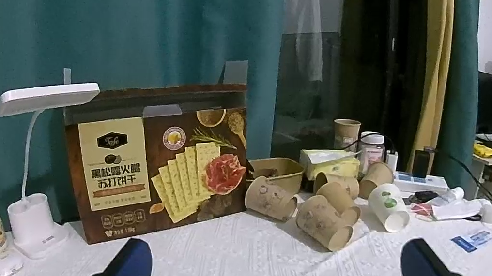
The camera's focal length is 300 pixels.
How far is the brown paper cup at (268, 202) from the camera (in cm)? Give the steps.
Actual size ≈ 6.6 cm
Endpoints: (262, 214), (279, 186)
Apparent size = √((279 - 262)² + (214 - 186)²) = 33 px
Distance from the camera = focal length × actual size / apparent size = 300 × 6.6 / 33 = 60.0 cm
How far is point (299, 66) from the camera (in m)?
1.566
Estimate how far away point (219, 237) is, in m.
0.520
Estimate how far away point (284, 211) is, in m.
0.562
